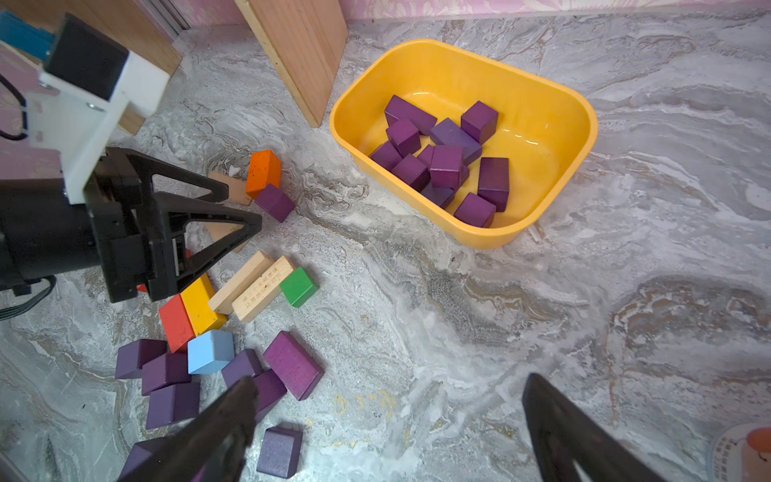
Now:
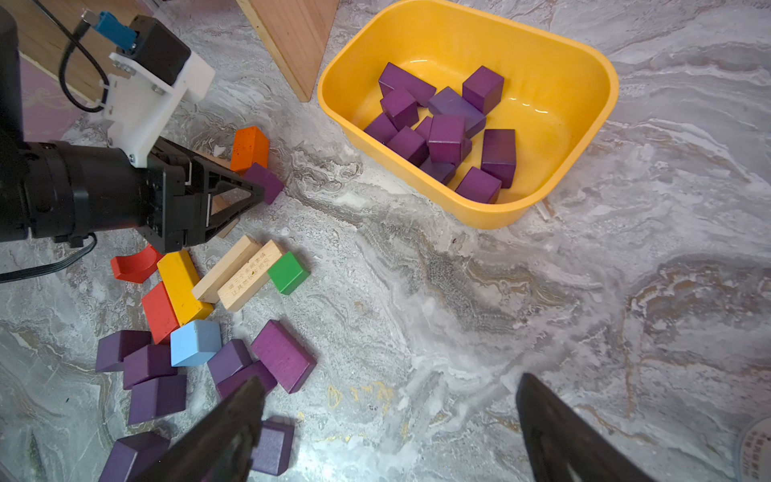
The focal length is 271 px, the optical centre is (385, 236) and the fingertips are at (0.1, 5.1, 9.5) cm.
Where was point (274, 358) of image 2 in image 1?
[284, 367]
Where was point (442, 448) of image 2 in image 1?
[442, 453]
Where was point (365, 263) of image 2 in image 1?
[370, 279]
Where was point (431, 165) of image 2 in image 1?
[432, 189]
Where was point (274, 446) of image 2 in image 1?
[284, 451]
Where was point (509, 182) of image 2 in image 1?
[503, 206]
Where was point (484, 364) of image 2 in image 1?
[480, 374]
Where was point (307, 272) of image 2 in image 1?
[316, 286]
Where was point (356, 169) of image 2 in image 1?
[363, 191]
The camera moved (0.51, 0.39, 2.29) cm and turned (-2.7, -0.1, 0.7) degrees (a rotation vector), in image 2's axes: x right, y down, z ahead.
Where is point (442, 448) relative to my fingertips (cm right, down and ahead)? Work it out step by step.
Match in image 1: (442, 453)
Lens distortion: small
Corrected for the turn = (442, 453) rotated by (2.7, 0.1, -0.7) degrees = (443, 432)
Shift in y = 432 − 448 = -16 px
Pixels from centre = 432 − 236 = 196 px
Depth = (focal length × move down − pixels from centre × move ahead) ÷ shift = (271 × 0.39 − 196 × 2.29) ÷ (-16) = (105.69 − 448.84) ÷ (-16) = -343.15 ÷ (-16) = 21.4 cm
Right of the camera ≈ 4.5 cm
Down from the camera ≈ 15.6 cm
From the fingertips = (right, down, depth) − fingertips = (4.5, 15.6, 21.4) − (0.1, 5.1, 9.5) = (4.4, 10.5, 11.9) cm
Between the fingers? no
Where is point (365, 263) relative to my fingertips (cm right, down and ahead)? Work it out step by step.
Match in image 1: (370, 279)
Lens distortion: small
Corrected for the turn = (370, 279) rotated by (2.7, 0.1, -0.7) degrees = (371, 266)
Shift in x = 371 − 365 = 6 px, too small to triangulate
Depth ≈ 27.1 cm
Right of the camera ≈ -2.0 cm
Down from the camera ≈ 2.5 cm
From the fingertips = (right, down, depth) − fingertips = (-2.0, 2.5, 27.1) − (0.1, 5.1, 9.5) = (-2.1, -2.6, 17.6) cm
Between the fingers? no
